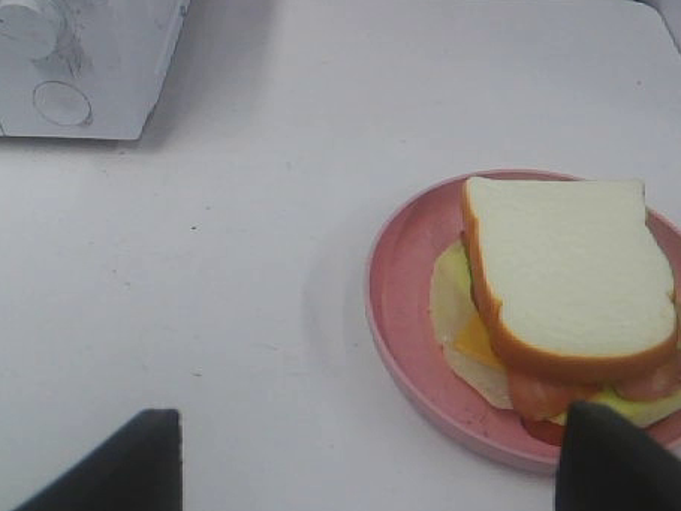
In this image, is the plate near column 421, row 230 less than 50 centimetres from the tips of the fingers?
yes
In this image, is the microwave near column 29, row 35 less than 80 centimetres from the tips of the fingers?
yes
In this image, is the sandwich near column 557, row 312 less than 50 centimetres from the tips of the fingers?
yes
